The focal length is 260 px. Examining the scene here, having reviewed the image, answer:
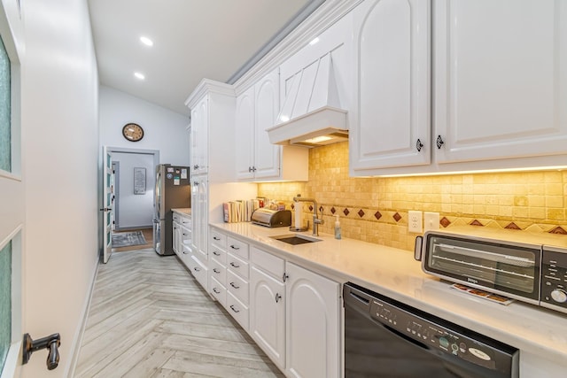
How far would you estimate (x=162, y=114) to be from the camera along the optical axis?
19.3ft

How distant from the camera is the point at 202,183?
315cm

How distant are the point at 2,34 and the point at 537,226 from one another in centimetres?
176

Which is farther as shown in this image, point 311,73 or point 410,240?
point 311,73

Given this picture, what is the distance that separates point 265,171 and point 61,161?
148 centimetres

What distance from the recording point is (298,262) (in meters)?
1.53

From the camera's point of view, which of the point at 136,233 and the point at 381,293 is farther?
the point at 136,233

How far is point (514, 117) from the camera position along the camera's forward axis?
92 centimetres

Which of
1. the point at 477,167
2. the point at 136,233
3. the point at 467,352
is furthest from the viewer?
the point at 136,233

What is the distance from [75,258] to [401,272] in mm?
2313

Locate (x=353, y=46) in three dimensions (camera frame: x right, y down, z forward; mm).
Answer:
(414, -848, 1554)

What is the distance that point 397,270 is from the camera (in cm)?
124

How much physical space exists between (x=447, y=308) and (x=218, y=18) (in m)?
2.96

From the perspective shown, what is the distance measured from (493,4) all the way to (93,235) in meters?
4.48

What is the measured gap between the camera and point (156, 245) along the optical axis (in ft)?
16.5

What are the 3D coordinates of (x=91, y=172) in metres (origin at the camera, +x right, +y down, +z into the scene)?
(-2.50, -0.22, 3.41)

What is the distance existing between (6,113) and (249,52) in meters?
2.90

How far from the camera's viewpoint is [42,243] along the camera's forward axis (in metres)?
1.15

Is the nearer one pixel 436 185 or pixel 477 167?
pixel 477 167

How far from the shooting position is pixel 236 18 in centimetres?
251

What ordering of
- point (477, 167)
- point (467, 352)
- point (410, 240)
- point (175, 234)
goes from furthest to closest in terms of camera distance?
point (175, 234) > point (410, 240) > point (477, 167) > point (467, 352)

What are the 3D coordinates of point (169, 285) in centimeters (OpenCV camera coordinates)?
(-150, 127, 345)

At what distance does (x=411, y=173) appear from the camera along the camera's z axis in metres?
1.28
